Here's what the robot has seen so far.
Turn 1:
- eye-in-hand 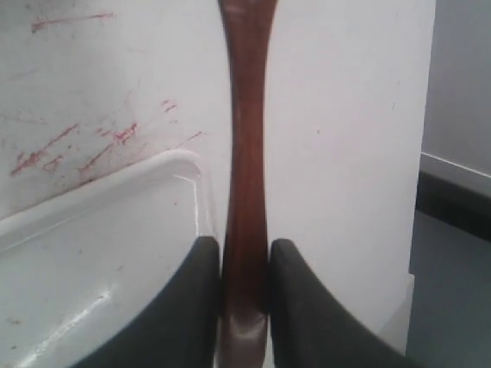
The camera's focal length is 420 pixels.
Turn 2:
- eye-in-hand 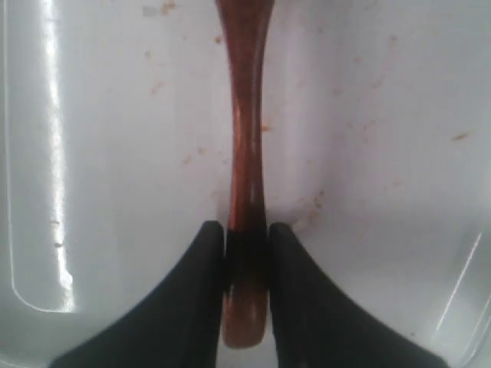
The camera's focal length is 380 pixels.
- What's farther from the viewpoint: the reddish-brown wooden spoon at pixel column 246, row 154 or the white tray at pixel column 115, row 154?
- the white tray
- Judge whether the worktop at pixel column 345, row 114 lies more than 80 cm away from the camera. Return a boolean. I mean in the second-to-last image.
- false
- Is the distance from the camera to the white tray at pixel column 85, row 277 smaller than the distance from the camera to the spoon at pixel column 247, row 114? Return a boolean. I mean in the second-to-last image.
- false
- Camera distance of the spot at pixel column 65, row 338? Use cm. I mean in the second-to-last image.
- ~26.3 cm
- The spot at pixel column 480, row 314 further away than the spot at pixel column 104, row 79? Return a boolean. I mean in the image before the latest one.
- true
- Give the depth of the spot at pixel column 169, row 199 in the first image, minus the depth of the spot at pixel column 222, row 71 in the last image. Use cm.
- 16.9 cm
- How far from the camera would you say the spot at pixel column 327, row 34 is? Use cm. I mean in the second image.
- ~11.6 cm
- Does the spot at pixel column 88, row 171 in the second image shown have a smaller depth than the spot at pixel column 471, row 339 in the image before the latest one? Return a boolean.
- true
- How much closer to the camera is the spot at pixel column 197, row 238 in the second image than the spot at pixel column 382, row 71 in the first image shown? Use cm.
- 32.9 cm
